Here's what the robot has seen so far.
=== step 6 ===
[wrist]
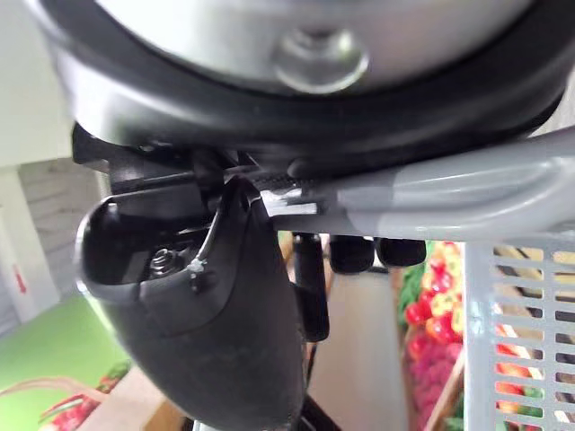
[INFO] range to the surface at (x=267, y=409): 79 mm
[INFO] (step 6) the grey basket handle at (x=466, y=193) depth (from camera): 55 mm
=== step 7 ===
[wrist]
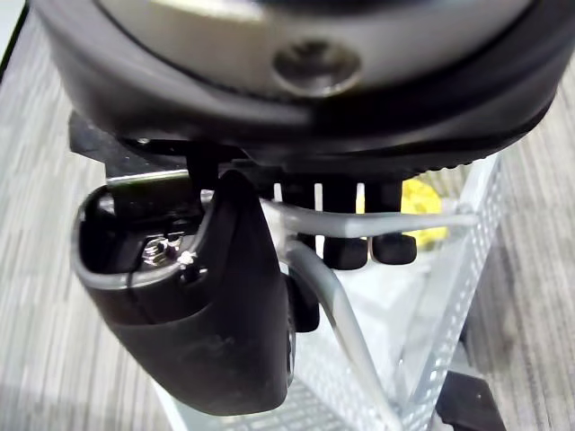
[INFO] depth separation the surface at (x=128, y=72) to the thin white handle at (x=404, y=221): 75 mm
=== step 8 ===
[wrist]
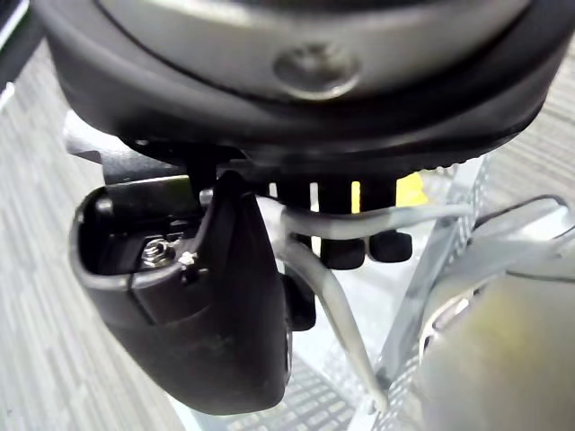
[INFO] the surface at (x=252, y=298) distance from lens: 64 mm
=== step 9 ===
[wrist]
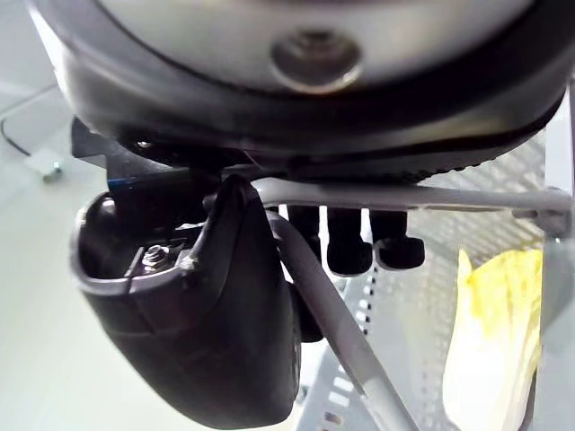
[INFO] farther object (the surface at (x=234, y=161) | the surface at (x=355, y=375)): the surface at (x=355, y=375)
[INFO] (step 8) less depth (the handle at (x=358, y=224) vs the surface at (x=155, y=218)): the surface at (x=155, y=218)
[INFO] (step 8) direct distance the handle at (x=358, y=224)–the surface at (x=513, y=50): 64 mm
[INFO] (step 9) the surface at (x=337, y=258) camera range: 123 mm
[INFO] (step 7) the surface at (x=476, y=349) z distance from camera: 363 mm
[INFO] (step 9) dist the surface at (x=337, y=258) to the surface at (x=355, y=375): 48 mm
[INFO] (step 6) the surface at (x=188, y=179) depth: 57 mm
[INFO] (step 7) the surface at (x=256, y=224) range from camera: 66 mm
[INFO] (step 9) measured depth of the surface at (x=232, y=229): 59 mm
